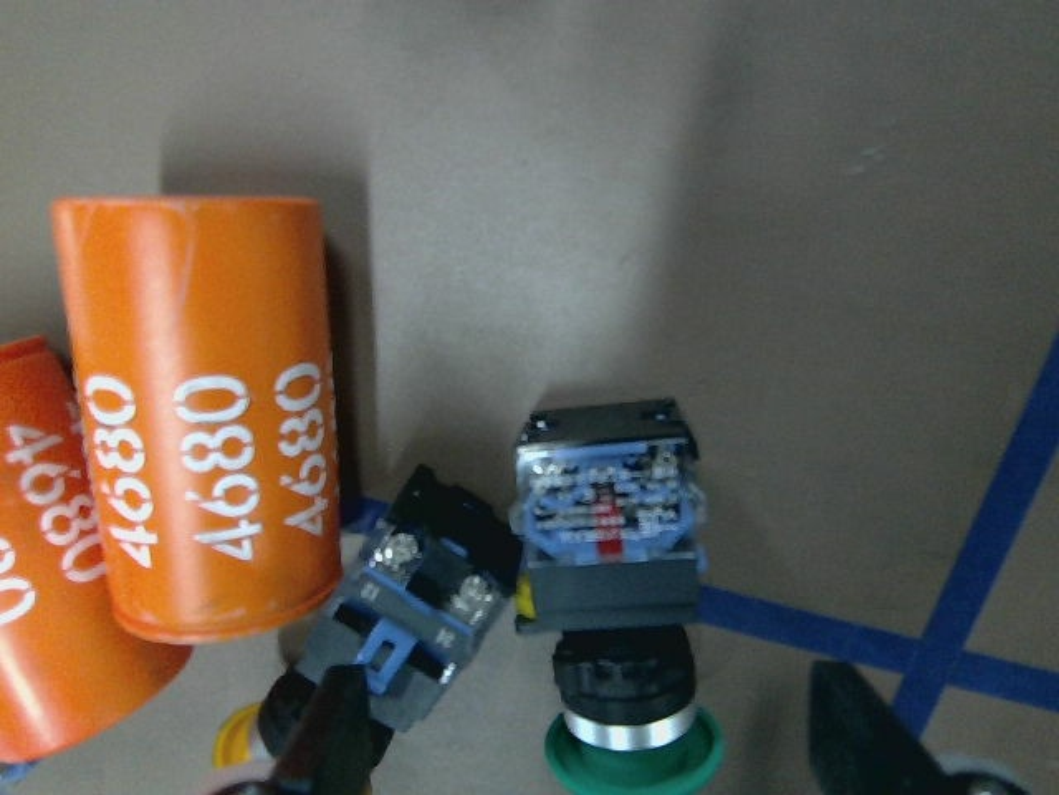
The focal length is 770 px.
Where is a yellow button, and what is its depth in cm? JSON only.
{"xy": [414, 597], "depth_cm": 14.6}
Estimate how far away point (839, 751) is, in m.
0.132
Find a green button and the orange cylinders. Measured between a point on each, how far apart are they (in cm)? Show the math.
Green button: at (609, 530), depth ~ 14.5 cm
Orange cylinders: at (207, 414), depth ~ 13.2 cm
Difference across the image ~ 7.4 cm
Depth difference = 14.5 - 13.2 = 1.3 cm
Straight-line distance = sqrt(difference across the image**2 + depth difference**2) = sqrt(7.4**2 + 1.3**2) = 7.5 cm
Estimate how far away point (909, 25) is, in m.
0.142
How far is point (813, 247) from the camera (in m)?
0.155
